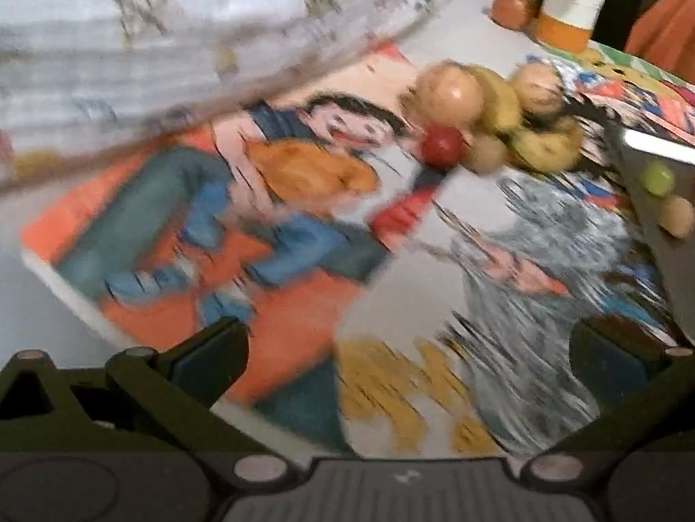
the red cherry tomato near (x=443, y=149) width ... 29 millimetres.
